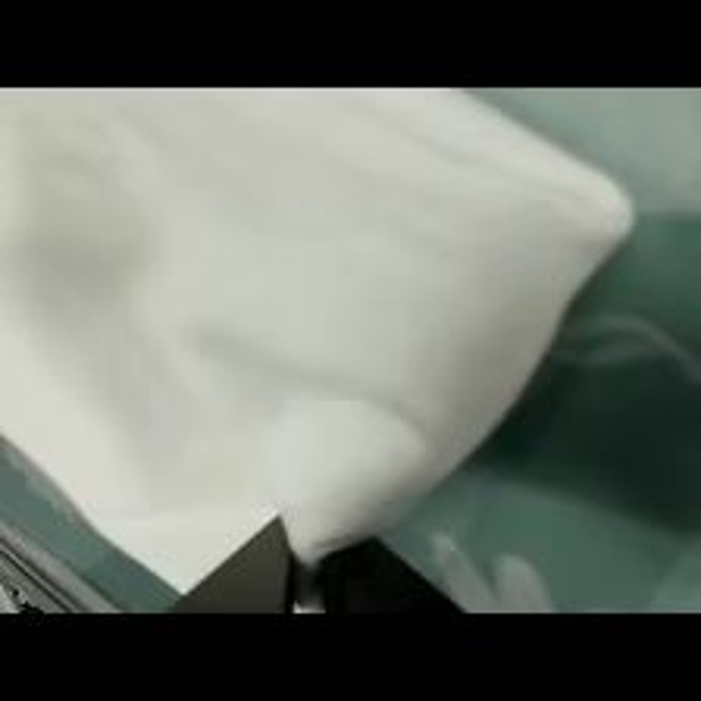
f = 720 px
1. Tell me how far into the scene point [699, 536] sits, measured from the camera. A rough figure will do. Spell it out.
twelve centimetres
